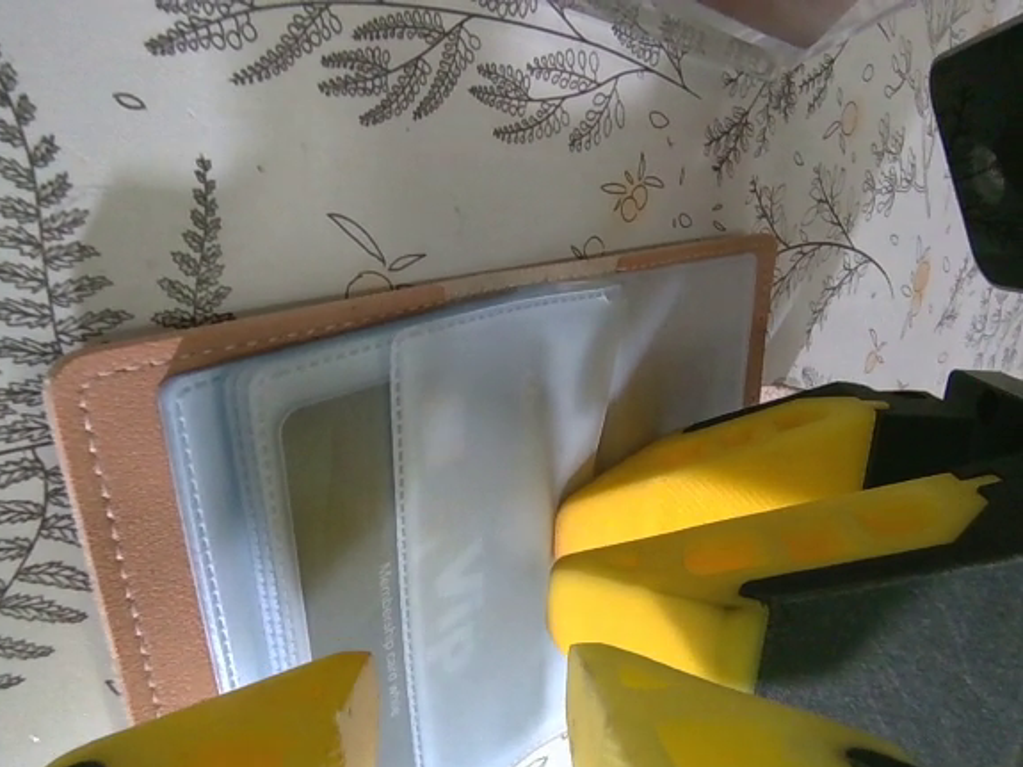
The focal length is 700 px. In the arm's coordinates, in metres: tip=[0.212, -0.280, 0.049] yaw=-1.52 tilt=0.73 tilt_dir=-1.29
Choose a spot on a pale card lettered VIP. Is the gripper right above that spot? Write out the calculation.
Pale card lettered VIP: pixel (451, 588)
Going straight down, the gripper lands at: (376, 612)
Gap right in the image: about 0.015 m
Gap up in the image: about -0.002 m
Image right, in the arm's axes = (cos(yaw), sin(yaw)) = (cos(-1.52), sin(-1.52)) = (0.051, -0.999)
Image up, in the arm's axes = (-sin(yaw), cos(yaw)) = (0.999, 0.051)
Move = gap right * image right + gap up * image up = 0.015 * (0.051, -0.999) + (-0.002) * (0.999, 0.051) = (-0.001, -0.015) m
New position = tip + move = (0.212, -0.280) + (-0.001, -0.015) = (0.211, -0.295) m
Length of the move = sqrt((-0.001)^2 + (-0.015)^2) = 0.015 m
Lined up (within 0.02 m)? 0.015 < 0.02, so yes
